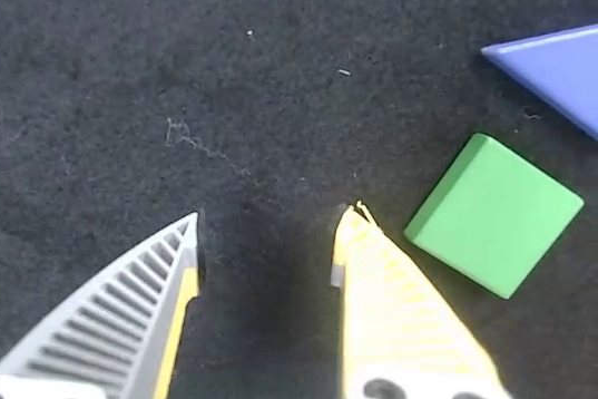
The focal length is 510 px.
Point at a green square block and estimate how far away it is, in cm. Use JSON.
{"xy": [494, 212], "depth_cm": 14.0}
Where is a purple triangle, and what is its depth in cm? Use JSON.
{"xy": [555, 65], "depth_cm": 13.4}
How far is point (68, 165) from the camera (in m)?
0.143
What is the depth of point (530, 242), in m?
0.141
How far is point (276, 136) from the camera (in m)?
0.142
